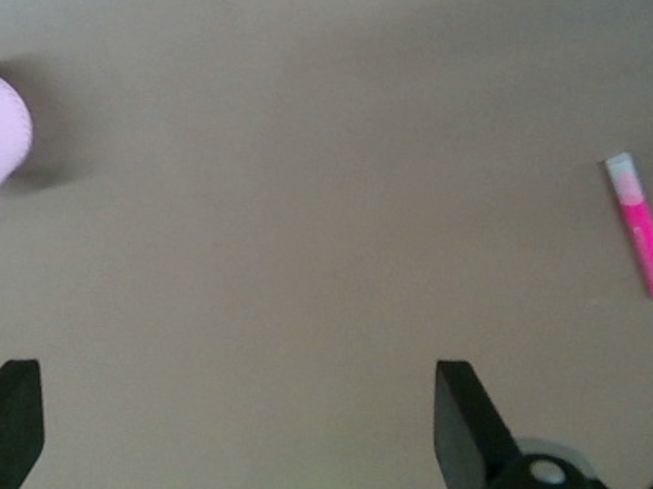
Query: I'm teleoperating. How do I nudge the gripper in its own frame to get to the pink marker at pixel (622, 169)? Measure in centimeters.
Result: 24.6 to the right; 2.3 up; 29.7 forward
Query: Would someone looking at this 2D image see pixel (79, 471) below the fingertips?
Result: yes
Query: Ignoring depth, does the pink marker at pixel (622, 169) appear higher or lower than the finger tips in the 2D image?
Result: higher
